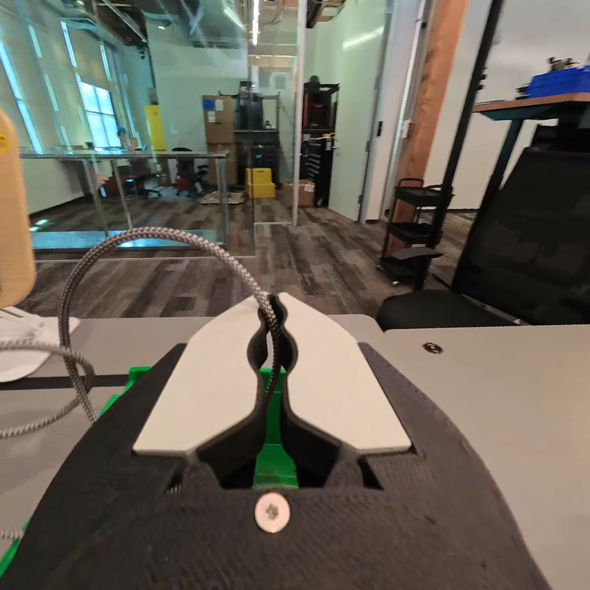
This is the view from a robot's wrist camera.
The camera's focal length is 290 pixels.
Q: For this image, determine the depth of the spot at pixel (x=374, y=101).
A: The spot at pixel (x=374, y=101) sits about 361 centimetres away.
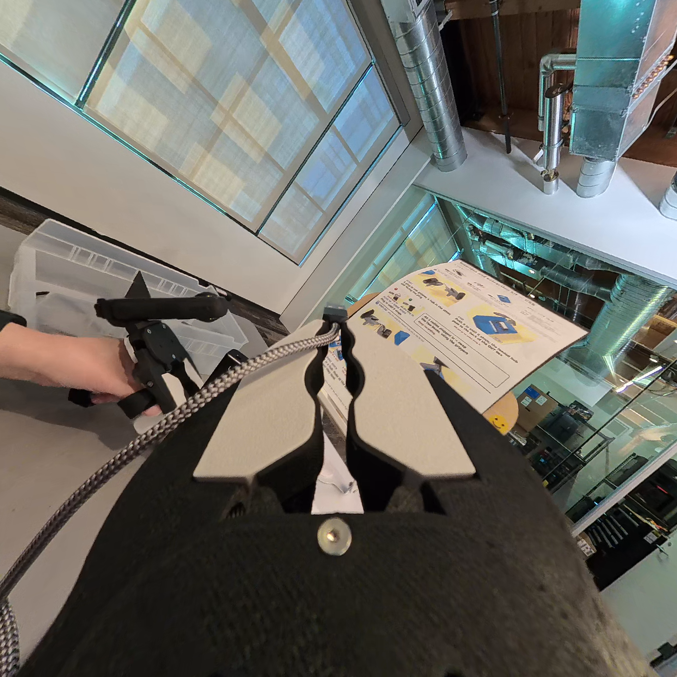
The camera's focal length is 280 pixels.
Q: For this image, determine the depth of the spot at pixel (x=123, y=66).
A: The spot at pixel (x=123, y=66) sits about 193 centimetres away.
